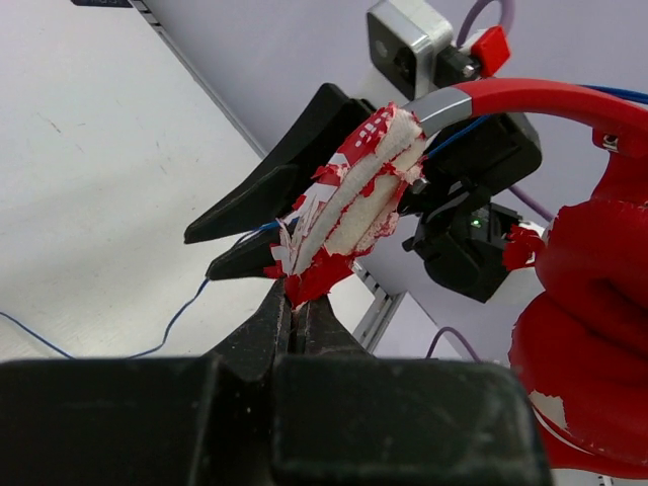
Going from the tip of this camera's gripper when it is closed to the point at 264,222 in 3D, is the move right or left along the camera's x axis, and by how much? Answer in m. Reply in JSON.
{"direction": "left", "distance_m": 0.029}

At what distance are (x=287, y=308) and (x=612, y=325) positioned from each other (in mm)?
125

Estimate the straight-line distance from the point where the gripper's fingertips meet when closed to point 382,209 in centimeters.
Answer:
5.1

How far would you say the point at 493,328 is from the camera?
0.74 m

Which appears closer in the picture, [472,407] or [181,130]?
[472,407]

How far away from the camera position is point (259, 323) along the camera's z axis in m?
0.10

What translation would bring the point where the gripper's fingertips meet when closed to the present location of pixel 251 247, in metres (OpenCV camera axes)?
(-0.030, -0.016, 0.066)

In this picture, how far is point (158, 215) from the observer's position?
1.687 ft

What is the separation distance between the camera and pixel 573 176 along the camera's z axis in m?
0.56

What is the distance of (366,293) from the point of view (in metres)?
0.71

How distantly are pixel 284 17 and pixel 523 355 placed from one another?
65.0 cm

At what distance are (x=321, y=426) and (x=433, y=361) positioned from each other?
0.01 meters

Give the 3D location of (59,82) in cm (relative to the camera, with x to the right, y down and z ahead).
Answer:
(-33.5, -21.4, 51.1)

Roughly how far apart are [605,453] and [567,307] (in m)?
0.06

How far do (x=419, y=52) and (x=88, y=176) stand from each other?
0.43 m

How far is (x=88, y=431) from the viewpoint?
0.100 ft

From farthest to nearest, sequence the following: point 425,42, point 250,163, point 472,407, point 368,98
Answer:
point 250,163, point 368,98, point 425,42, point 472,407

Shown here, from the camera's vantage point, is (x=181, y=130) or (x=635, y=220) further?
(x=181, y=130)

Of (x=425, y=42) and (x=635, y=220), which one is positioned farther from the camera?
(x=425, y=42)

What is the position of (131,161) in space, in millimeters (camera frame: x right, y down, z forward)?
(-247, -114, 526)

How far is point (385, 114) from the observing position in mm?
107

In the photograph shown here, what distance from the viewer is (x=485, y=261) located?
306 mm

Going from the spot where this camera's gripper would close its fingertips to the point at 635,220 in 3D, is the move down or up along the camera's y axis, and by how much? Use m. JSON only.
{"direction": "up", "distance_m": 0.025}

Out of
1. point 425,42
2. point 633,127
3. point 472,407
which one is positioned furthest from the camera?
point 425,42

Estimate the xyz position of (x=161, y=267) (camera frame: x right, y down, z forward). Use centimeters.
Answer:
(-18.9, 2.6, 48.3)

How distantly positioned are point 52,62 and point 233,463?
639 mm

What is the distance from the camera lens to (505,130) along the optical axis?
25.1 cm
